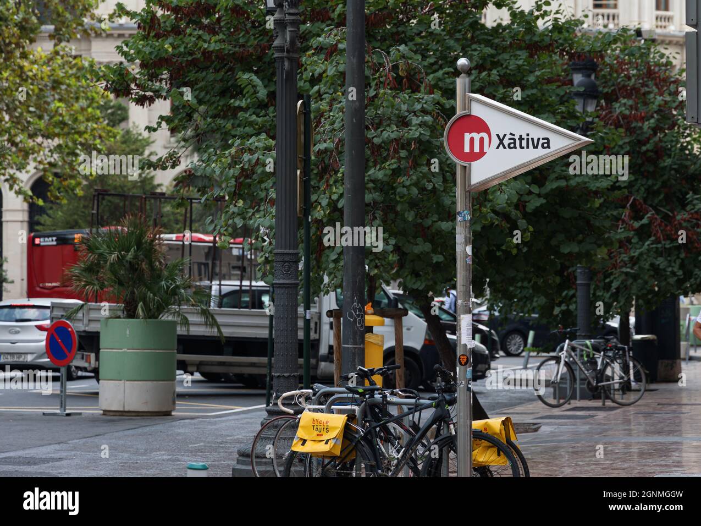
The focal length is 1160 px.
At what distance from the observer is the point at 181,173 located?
44.3 feet

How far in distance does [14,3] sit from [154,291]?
15.2 m

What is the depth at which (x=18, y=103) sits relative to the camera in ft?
92.6

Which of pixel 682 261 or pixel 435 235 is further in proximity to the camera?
pixel 682 261

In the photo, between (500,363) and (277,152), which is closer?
(277,152)

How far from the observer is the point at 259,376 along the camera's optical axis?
22238mm

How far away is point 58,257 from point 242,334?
1417 cm

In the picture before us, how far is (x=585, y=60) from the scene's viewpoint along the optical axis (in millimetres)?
16305

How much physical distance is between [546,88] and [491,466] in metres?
6.74

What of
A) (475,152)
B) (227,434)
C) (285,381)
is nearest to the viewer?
(475,152)

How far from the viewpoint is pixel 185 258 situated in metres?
17.1

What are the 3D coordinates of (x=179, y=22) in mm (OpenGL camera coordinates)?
(-1993, 2797, -13473)

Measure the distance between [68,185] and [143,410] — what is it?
15.7 meters

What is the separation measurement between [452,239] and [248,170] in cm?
223

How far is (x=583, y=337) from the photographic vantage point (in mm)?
18976

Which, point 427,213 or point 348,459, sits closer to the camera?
point 348,459

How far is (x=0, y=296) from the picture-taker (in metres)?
54.8

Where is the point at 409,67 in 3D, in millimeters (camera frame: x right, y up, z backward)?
(615, 2019, -11967)

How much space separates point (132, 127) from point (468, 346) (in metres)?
47.3

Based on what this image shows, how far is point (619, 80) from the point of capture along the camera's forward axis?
20.7 m

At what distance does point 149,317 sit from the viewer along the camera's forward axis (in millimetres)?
15818

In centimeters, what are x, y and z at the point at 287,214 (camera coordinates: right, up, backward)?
(-53, 41, -963)

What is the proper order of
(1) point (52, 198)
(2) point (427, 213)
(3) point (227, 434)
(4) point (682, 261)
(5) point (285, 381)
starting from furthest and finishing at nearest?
(1) point (52, 198) > (4) point (682, 261) > (3) point (227, 434) > (2) point (427, 213) > (5) point (285, 381)
